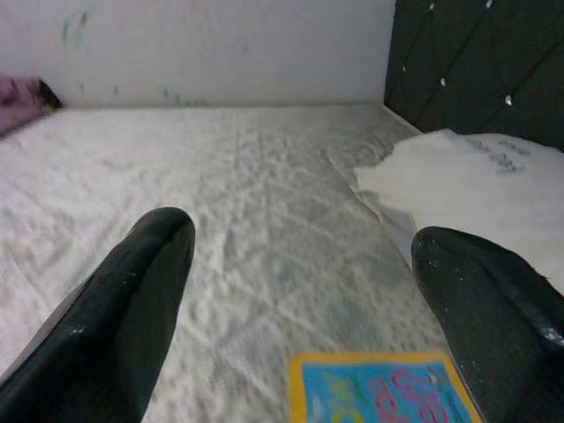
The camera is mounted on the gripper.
How far do you reckon the surface at (312, 384) is from the surface at (377, 131) in cm? Leave out the unit.
Answer:
89.0
i need the depth for the surface at (227, 397)
[cm] Leave out the unit.
Answer:
36.9
The surface at (515, 284) is how far from the surface at (227, 397) in cm? Leave out the unit.
Answer:
36.7
Figure out whether the surface at (145, 235) or the surface at (377, 131) is nearer the camera.
Answer:
surface at (145, 235)
What depth would a depth sensor at the camera report for the surface at (208, 390) in cm? Leave out the unit.
Answer:
37.6
